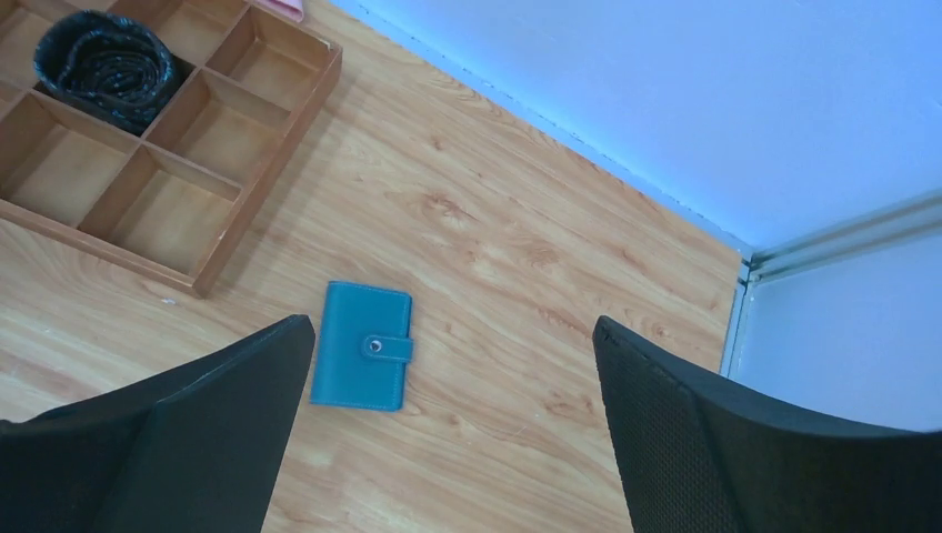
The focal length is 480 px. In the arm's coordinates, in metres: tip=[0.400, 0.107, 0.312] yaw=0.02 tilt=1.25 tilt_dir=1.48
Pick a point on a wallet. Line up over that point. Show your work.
Wallet: at (364, 349)
Where the gripper would land: (358, 399)
Error right in the picture: about 0.002 m
Error up in the picture: about 0.041 m
Picture right, in the arm's axes = (cos(yaw), sin(yaw)) = (cos(0.02), sin(0.02)) = (1.000, 0.020)
Picture up, in the arm's axes = (-sin(yaw), cos(yaw)) = (-0.020, 1.000)
Move = error right * picture right + error up * picture up = 0.002 * (1.000, 0.020) + 0.041 * (-0.020, 1.000) = (0.001, 0.041) m
Target = tip + move = (0.400, 0.107) + (0.001, 0.041) = (0.401, 0.148) m
Distance to move = sqrt(0.001^2 + 0.041^2) = 0.041 m
Lined up before the move (within 0.02 m)? 0.041 >= 0.02, so no
